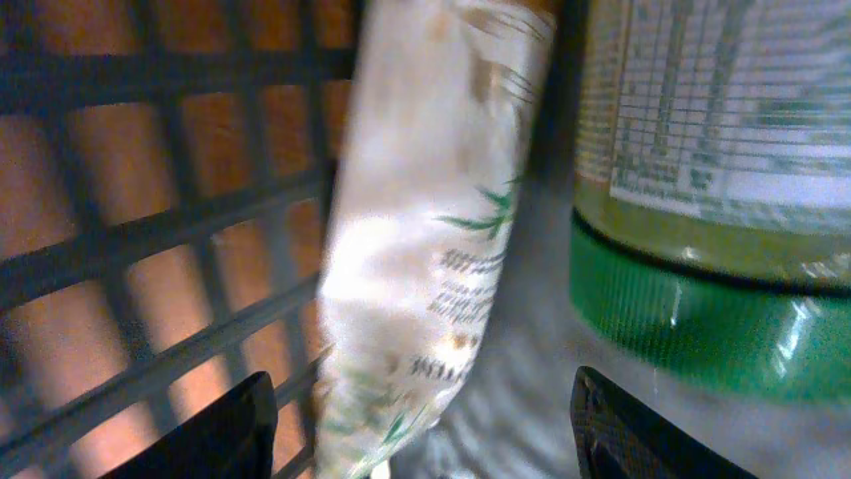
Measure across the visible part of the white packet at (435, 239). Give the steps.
True size ~ 5.7 cm
Edges: (330, 222), (505, 251)
Size in pixels = sqrt((505 - 330)**2 + (251 - 222)**2) = 177 px
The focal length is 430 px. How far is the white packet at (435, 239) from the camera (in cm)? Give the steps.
Depth = focal length * true size / size in pixels = 430 * 5.7 / 177 = 13.8 cm
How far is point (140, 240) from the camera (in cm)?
10.5
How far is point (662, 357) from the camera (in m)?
0.08
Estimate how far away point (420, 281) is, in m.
0.14
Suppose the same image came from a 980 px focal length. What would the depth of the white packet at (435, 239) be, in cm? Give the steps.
Depth = focal length * true size / size in pixels = 980 * 5.7 / 177 = 31.6 cm
